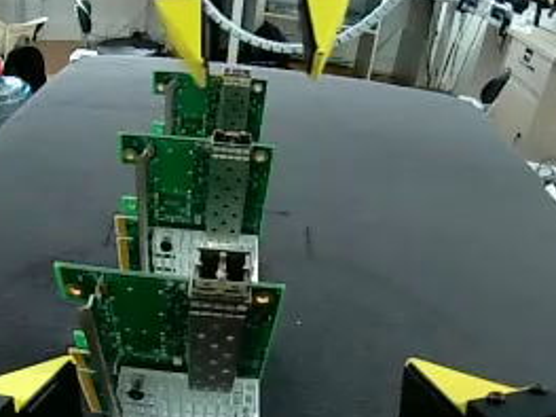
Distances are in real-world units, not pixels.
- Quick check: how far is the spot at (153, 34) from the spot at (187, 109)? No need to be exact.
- Between the spot at (153, 34) and the spot at (187, 109), the distance is 2.91m.
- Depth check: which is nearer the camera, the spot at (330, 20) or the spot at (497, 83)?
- Weighing the spot at (330, 20) against the spot at (497, 83) for camera distance, the nearer is the spot at (330, 20).
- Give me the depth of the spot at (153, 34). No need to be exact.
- Relative to the camera, the spot at (153, 34) sits at a depth of 2.81m.
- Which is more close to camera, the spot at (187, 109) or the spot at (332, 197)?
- Between the spot at (187, 109) and the spot at (332, 197), the one closer to the camera is the spot at (187, 109).
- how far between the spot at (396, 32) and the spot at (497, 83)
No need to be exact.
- A string stretched from the spot at (396, 32) to the spot at (497, 83) would measure 1.46m.
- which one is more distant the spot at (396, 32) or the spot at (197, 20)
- As for the spot at (396, 32) and the spot at (197, 20), the farther away is the spot at (396, 32).
